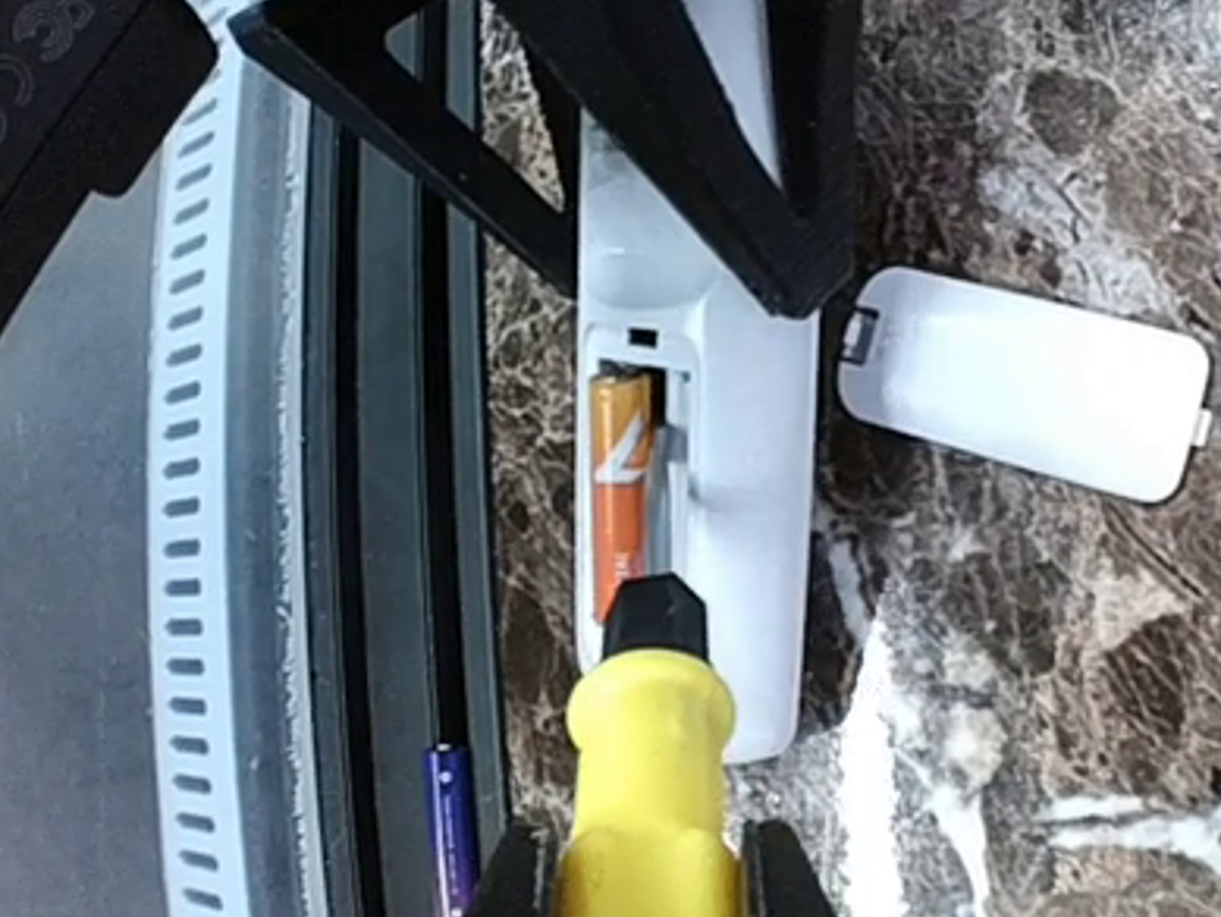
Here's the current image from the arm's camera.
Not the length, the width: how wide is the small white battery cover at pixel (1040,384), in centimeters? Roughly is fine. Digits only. 3
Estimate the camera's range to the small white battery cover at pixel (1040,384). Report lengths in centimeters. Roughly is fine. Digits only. 17
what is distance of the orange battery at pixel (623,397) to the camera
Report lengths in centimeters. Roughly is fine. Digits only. 17
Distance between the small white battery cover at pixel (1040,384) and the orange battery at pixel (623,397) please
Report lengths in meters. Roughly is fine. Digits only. 0.07
